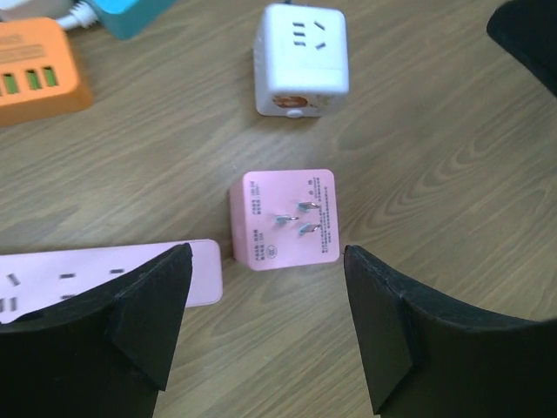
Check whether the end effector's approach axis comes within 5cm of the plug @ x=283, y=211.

yep

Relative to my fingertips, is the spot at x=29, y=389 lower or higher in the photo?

lower

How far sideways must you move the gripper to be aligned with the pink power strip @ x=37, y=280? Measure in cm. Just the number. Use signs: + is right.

-14.0

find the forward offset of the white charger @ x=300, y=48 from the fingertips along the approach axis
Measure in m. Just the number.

0.138

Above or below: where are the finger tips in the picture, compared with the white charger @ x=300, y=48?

below

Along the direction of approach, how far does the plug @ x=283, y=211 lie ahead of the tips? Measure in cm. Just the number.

5.1

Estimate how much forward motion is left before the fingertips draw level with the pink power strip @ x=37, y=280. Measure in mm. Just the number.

15

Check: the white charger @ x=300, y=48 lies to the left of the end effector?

nope

